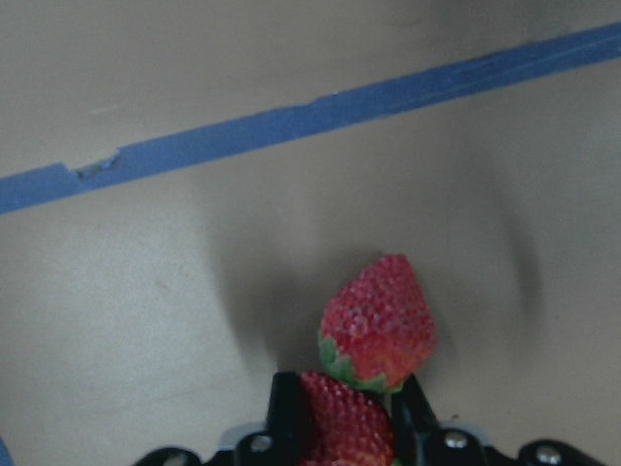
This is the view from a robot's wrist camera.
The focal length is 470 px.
Along the camera's viewing axis, the surface at 53,257 is 14 centimeters out.
The vector from the surface at 68,392 to the surface at 205,162 has a length of 9 centimeters.
The z-distance from the camera to the surface at 445,345 is 16 centimeters.
The distance from the surface at 298,114 to the surface at 483,447 is 10 centimeters.
The surface at 68,392 has a depth from the camera of 15 centimeters.
The depth of the surface at 483,447 is 12 centimeters.
The surface at 445,345 lies at a distance from the surface at 53,257 of about 13 centimeters.
From where the picture was taken, the surface at 298,114 is about 14 centimeters away.
